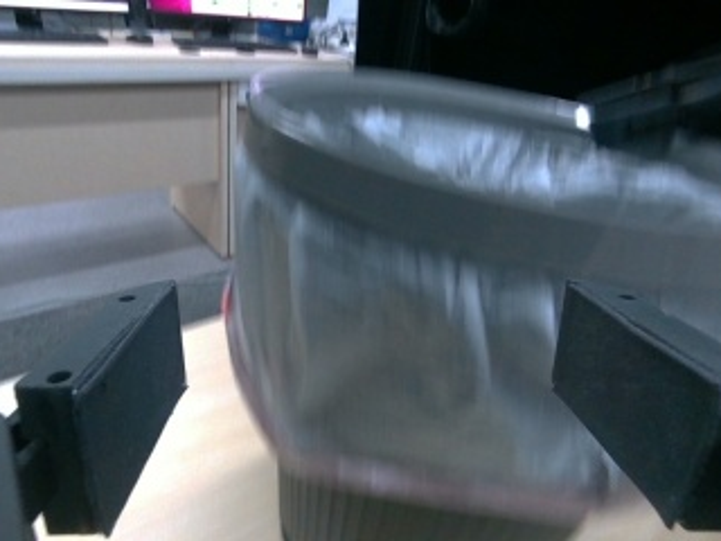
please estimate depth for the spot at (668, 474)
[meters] 0.070m
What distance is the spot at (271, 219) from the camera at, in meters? 0.177m
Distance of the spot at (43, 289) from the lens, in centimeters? 156.4cm
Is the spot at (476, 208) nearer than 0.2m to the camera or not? yes
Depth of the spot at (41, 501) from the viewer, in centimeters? 6.0cm
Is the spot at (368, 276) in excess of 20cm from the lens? no
